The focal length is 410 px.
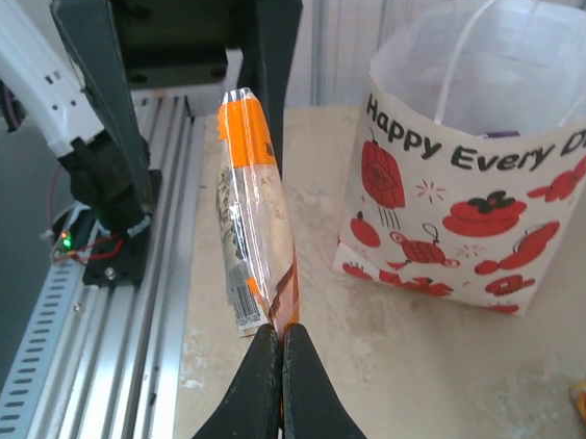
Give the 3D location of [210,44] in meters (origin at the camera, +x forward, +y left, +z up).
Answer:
(0.193, 0.040, 0.085)

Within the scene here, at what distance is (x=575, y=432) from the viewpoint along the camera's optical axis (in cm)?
37.0

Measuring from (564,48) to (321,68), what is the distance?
1.441ft

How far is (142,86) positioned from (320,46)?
584 mm

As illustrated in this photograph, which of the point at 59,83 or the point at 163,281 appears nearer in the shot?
the point at 59,83

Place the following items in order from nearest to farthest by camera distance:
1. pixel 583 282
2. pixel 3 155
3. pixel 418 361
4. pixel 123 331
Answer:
pixel 418 361, pixel 123 331, pixel 583 282, pixel 3 155

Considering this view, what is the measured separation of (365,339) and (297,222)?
0.584 feet

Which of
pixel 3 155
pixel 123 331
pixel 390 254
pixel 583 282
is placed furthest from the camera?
pixel 3 155

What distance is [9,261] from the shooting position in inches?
19.99

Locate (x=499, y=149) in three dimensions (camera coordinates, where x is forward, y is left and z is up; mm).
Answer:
(247, -123, 42)

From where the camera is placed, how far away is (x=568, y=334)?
0.430 metres

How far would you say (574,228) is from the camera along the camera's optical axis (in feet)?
1.721

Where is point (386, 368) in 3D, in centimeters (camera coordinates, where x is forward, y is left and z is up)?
(40.9, -9.2, -14.6)

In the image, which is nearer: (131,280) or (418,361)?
(418,361)

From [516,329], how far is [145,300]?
0.404m

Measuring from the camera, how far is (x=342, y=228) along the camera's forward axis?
1.400 feet

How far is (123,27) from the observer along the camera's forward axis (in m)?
0.165

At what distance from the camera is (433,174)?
0.283m

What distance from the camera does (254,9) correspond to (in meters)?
0.169

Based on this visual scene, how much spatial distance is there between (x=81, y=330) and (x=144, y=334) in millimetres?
70

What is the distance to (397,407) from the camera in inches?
15.16

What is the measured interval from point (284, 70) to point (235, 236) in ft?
0.313

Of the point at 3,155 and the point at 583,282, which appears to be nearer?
the point at 583,282
